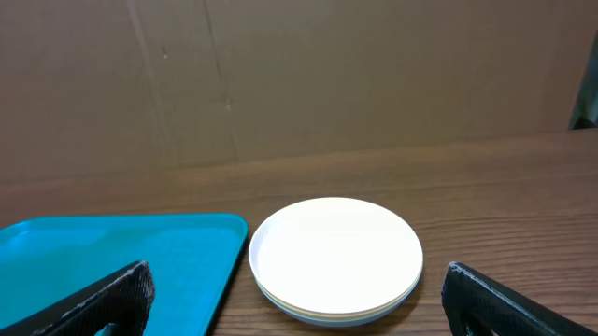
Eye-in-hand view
Q: Give me the depth of the point at (529, 26). (in centimeters)
A: 52.1 cm
Q: Give me the depth of the point at (352, 179). (in centimeters)
A: 51.5 cm
Q: Give me the depth of the point at (577, 203). (in centimeters)
A: 38.1 cm
Q: Give me the depth of the point at (21, 59). (in centimeters)
A: 60.3 cm
Q: Give me the depth of the point at (538, 125). (in centimeters)
A: 59.1 cm
Q: Give me the depth of the point at (58, 62). (in centimeters)
A: 60.1 cm
Q: Need depth of the point at (42, 154) from the camera. (in centimeters)
A: 69.2 cm
